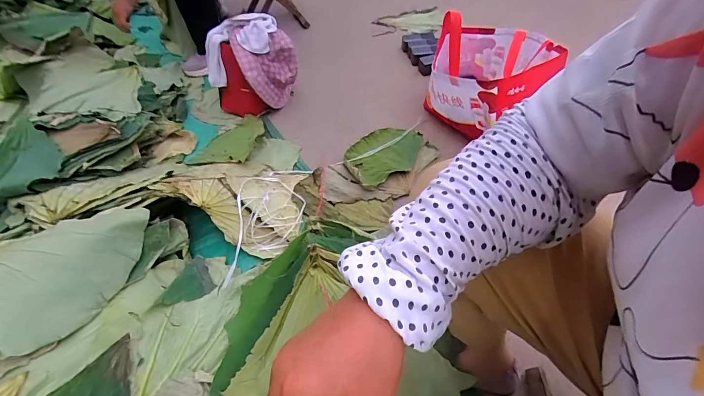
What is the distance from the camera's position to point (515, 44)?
1.095m

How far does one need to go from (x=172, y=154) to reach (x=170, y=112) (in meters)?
0.244

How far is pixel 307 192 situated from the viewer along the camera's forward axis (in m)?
1.027

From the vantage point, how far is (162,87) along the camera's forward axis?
1503 mm

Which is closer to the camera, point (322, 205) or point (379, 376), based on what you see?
point (379, 376)

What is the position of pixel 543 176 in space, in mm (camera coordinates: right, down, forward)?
(155, -17, 294)

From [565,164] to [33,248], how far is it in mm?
922

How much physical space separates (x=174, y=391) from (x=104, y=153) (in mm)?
796

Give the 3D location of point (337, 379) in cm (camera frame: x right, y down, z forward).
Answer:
(-0.9, 10.8, 21.6)

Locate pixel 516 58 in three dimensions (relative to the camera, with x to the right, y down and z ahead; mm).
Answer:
(501, -427, 1110)

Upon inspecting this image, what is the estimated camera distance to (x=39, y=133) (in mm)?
1133

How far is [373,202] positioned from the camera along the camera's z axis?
101.3cm

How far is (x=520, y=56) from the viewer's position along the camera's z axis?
3.633ft

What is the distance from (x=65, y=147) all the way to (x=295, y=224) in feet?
2.574

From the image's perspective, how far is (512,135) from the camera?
1.009 ft

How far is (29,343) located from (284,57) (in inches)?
41.52

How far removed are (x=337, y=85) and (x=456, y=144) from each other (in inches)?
23.12

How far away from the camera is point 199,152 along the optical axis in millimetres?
1255

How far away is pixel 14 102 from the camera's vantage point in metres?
1.549

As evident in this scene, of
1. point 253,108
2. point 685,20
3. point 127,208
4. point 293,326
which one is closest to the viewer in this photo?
point 685,20

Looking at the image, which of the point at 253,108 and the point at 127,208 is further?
the point at 253,108

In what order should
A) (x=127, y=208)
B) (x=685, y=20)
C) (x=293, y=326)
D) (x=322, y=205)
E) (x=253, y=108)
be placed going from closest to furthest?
1. (x=685, y=20)
2. (x=293, y=326)
3. (x=127, y=208)
4. (x=322, y=205)
5. (x=253, y=108)

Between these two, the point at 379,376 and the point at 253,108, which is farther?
the point at 253,108
